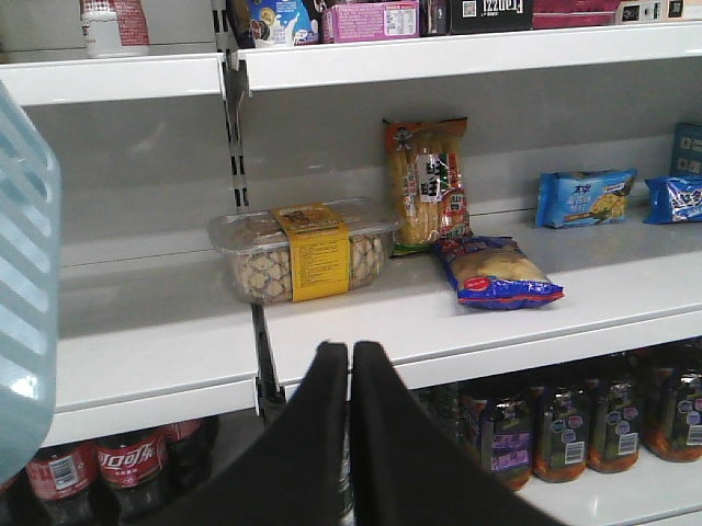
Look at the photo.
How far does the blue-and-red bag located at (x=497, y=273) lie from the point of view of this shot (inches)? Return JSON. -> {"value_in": 25.2}
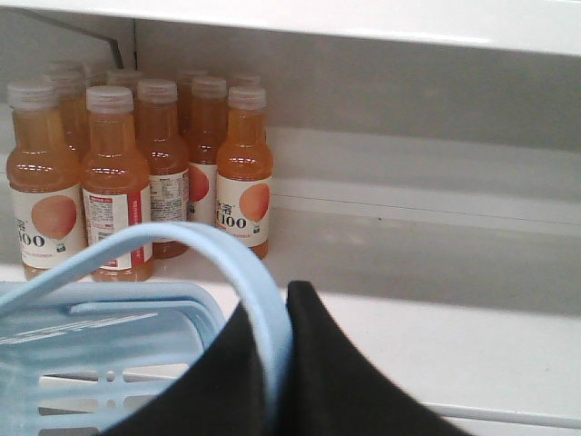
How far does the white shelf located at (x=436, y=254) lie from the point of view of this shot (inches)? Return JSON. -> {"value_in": 23.3}
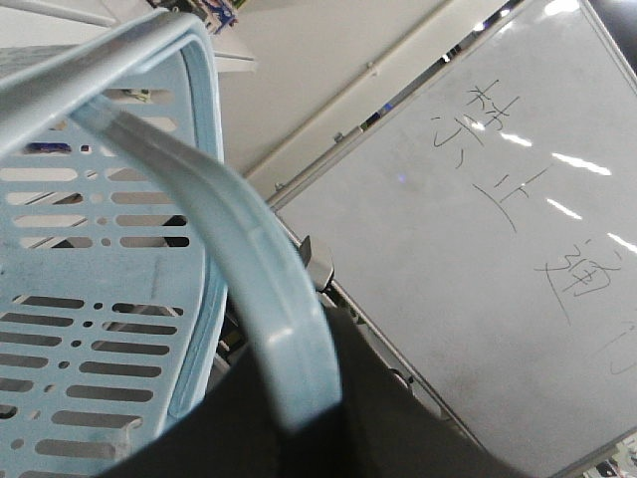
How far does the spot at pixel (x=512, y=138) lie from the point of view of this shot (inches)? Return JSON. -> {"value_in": 46.3}
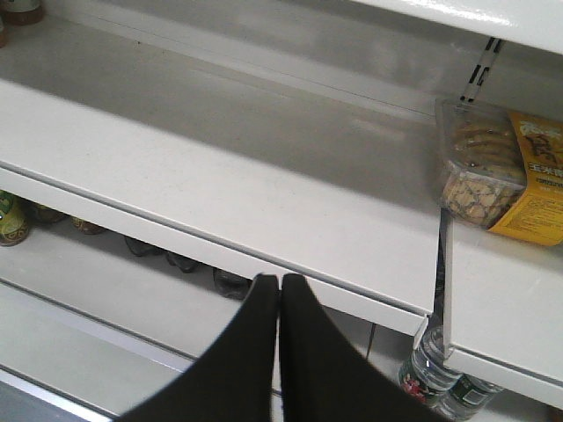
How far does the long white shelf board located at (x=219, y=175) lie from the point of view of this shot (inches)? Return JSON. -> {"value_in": 20.8}
